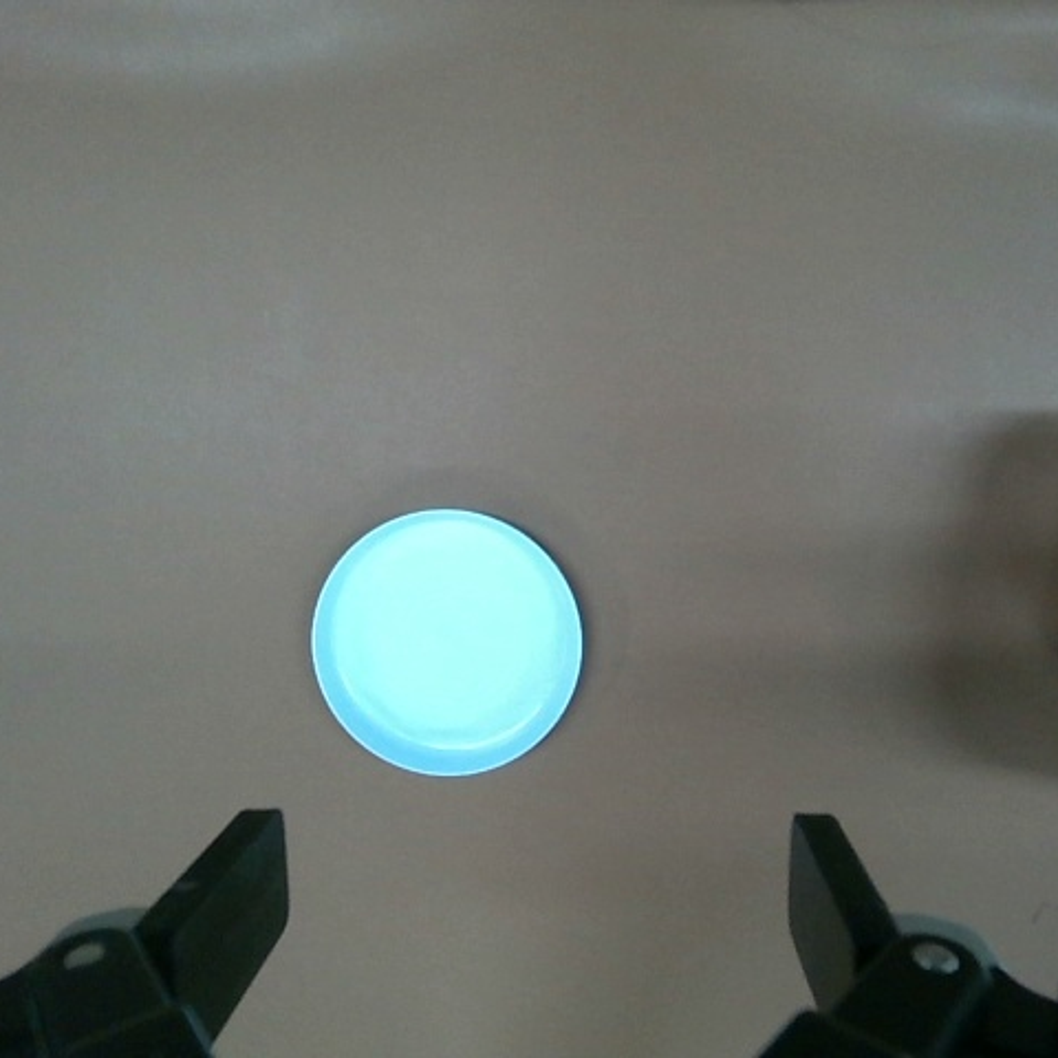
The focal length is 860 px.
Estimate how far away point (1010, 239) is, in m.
0.585
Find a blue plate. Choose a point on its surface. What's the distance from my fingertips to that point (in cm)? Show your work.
Where the fingertips would meet: pixel (537, 861), depth ≈ 16.4 cm
Blue plate: pixel (448, 640), depth ≈ 60.1 cm
Ahead = object depth - fingertip depth = 60.1 - 16.4 = 43.7 cm
Right of the fingertips ≈ -9.0 cm
Down from the fingertips ≈ 0.9 cm
Total distance = sqrt(ahead^2 + right^2 + down^2) = sqrt(43.7^2 + (-9.0)^2 + 0.9^2) = 44.6 cm
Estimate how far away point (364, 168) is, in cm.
58.0
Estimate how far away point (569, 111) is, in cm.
57.7
